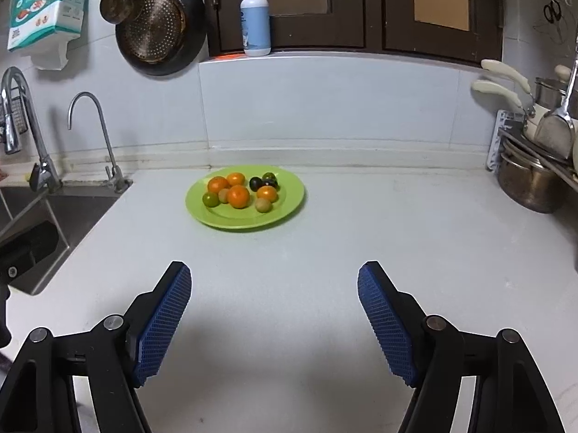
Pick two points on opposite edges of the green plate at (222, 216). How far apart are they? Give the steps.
Real size ≈ 21.7 cm
Opposite edges: (185, 197), (303, 197)
Size in pixels = 303 - 185 = 118 px
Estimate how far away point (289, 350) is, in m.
0.266
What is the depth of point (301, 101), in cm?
58.4
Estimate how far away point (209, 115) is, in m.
0.617
